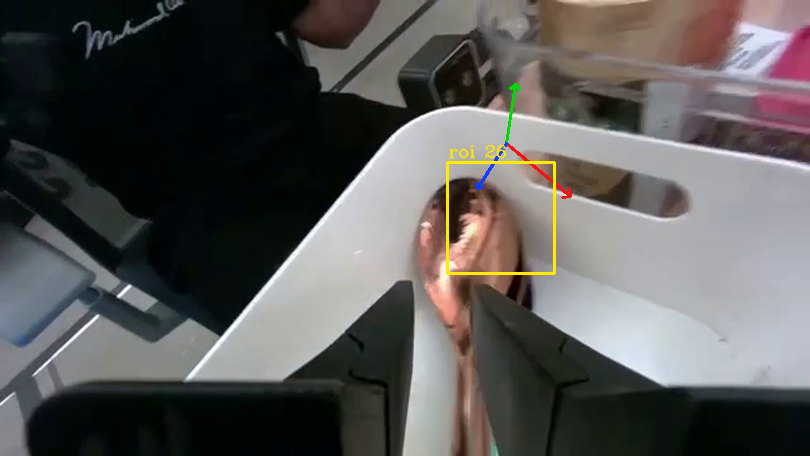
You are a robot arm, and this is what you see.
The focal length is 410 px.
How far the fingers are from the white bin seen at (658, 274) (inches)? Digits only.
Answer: 3.8
